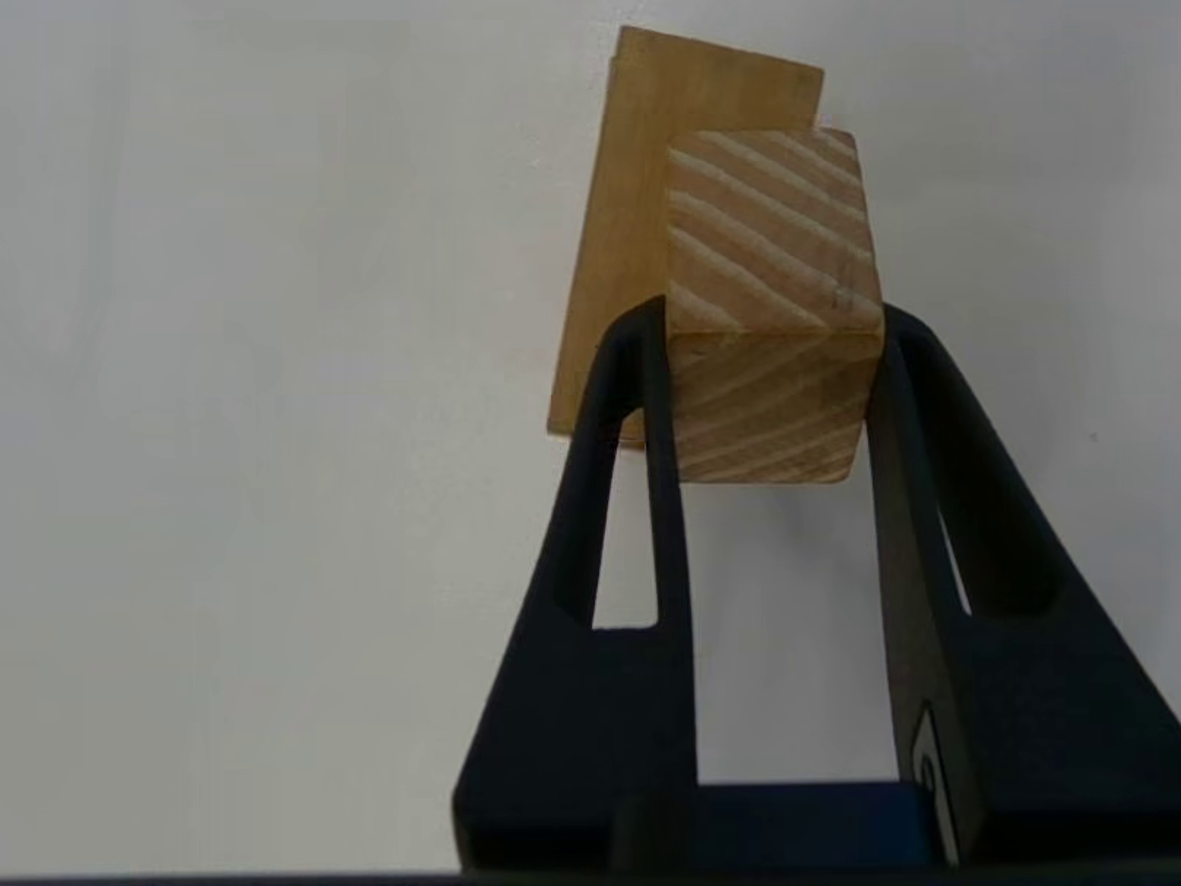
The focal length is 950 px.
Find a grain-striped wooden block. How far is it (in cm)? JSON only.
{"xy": [772, 277], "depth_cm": 11.7}
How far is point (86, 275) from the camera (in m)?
0.176
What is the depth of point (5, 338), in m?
0.178
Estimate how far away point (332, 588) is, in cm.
18.5
